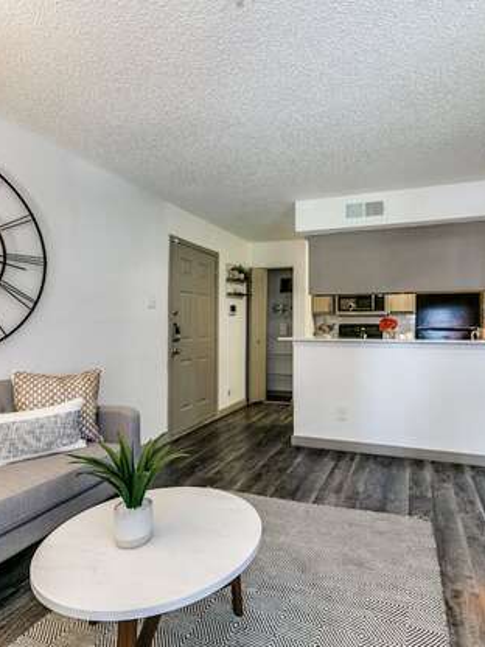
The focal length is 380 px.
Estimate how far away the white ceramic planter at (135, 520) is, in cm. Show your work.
Edges: (120, 501), (120, 548)
Real span ≈ 15.9 cm
Span in the image = 548 - 501 = 47 px
Distance = focal length × real span / span in the image = 380 × 15.9 / 47 = 128.6 cm
